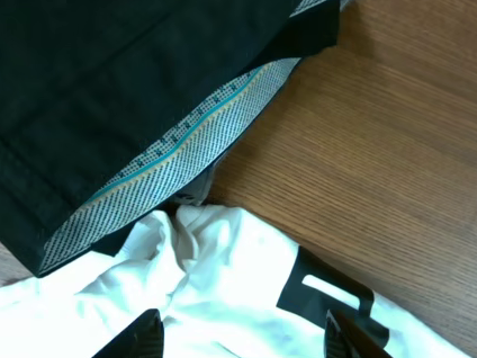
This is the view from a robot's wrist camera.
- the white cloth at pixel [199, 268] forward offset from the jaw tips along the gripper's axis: 126 mm
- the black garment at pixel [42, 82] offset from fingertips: left 77 mm, up 51 mm, forward 71 mm
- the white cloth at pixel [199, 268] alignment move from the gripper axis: left 31 mm, down 76 mm
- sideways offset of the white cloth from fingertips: left 31 mm
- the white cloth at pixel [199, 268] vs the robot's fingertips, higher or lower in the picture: higher
